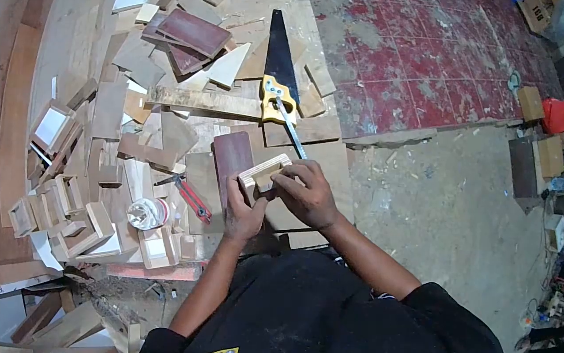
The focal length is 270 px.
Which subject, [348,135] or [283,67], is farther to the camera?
[348,135]

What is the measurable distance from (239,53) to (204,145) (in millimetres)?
301

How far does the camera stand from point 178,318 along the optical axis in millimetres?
423

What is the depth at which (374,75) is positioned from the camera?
1420 mm

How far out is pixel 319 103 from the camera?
2.512 feet

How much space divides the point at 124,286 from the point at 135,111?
46.36 inches

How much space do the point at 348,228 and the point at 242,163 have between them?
344 millimetres

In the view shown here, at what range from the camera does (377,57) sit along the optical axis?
4.694ft

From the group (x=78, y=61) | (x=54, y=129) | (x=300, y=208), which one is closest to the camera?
(x=300, y=208)

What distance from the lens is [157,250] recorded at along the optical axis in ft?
2.255

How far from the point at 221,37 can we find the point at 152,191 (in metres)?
0.479

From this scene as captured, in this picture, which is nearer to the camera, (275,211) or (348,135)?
(275,211)

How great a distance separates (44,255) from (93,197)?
33.4cm

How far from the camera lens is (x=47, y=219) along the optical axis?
589 mm

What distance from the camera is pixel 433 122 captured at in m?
1.450

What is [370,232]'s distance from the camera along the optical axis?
4.991ft

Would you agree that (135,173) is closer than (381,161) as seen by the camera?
Yes

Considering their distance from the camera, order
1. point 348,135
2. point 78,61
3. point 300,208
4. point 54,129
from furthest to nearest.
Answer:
point 348,135, point 78,61, point 54,129, point 300,208

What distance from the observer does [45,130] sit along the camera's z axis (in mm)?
582

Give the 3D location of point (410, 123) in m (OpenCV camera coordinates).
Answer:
(0.752, -0.301, 1.430)

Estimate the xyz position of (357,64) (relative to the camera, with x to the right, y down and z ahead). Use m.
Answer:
(0.441, -0.630, 1.418)

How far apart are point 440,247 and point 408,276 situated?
1.352 meters

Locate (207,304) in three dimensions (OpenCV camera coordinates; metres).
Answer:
(-0.129, 0.233, 0.440)
